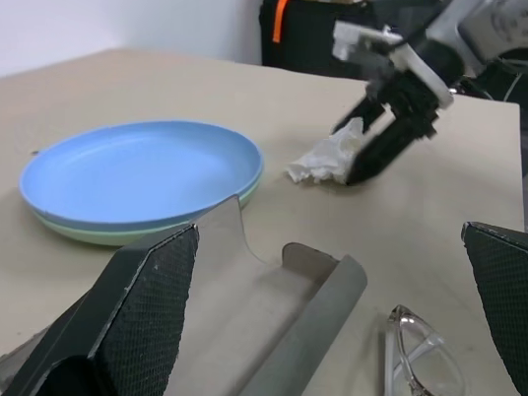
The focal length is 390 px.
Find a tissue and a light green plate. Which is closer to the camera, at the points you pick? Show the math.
Tissue: at (329, 160), depth ≈ 34.8 cm
Light green plate: at (107, 238), depth ≈ 24.6 cm
Comparison: 24.6 < 34.8
Answer: light green plate
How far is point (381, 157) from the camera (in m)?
0.320
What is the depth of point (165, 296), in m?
0.079
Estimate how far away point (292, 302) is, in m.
0.236
